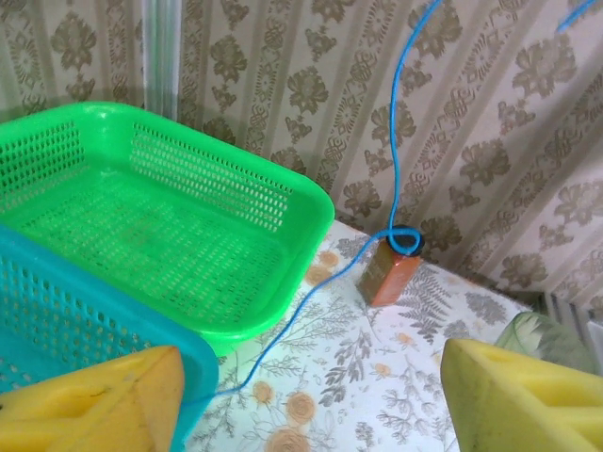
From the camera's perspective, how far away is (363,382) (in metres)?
0.385

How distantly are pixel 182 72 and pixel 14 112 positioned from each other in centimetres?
26.6

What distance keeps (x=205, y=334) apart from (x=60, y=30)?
1.442 ft

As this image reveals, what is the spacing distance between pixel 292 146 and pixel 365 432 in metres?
0.441

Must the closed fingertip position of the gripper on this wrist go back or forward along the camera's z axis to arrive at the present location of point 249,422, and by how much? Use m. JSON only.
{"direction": "forward", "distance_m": 0.233}

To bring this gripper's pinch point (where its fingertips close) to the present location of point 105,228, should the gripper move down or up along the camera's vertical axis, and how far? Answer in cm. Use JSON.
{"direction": "up", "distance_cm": 3.2}

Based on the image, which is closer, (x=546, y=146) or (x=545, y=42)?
(x=545, y=42)

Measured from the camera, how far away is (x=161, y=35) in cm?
58.5

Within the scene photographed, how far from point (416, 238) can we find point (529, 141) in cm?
22.2

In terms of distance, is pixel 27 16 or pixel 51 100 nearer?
pixel 27 16

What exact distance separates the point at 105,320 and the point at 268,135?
0.434 m

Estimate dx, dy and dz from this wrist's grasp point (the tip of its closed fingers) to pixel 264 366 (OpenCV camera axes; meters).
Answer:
(-0.043, 0.108, 0.278)

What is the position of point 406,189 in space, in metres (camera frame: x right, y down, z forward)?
(0.163, -0.059, 0.586)

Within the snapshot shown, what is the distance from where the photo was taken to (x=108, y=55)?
0.535 meters

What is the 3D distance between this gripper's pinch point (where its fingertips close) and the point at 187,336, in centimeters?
18.8

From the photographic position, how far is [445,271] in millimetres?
562

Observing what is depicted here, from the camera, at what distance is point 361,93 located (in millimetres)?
536

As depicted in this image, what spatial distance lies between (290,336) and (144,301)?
176 mm

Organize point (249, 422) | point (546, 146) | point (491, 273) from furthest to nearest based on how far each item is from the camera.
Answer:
point (491, 273) → point (546, 146) → point (249, 422)

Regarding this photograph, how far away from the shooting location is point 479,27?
44.3 cm

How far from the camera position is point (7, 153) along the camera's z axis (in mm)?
405

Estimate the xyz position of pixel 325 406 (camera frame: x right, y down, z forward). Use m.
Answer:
(0.020, 0.175, 0.355)

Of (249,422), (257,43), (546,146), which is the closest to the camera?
(249,422)

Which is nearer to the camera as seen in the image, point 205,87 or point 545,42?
point 545,42

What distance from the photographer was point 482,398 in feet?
0.242

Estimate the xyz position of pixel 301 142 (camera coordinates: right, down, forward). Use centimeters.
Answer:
(-0.5, -14.0, 61.4)

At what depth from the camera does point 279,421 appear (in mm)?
334
